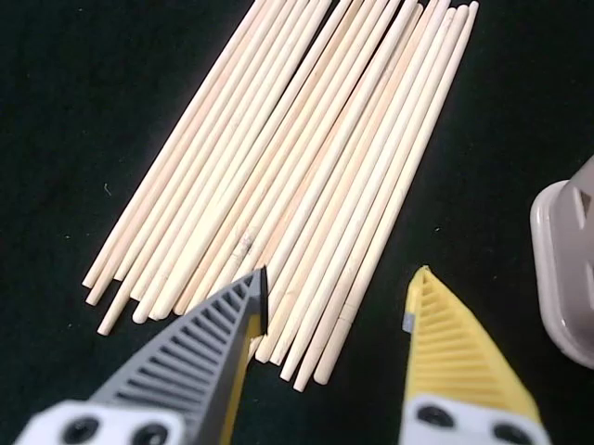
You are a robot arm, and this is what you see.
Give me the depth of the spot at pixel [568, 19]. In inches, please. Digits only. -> 7.9
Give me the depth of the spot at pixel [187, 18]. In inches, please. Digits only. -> 8.8
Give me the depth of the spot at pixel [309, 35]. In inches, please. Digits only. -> 8.2
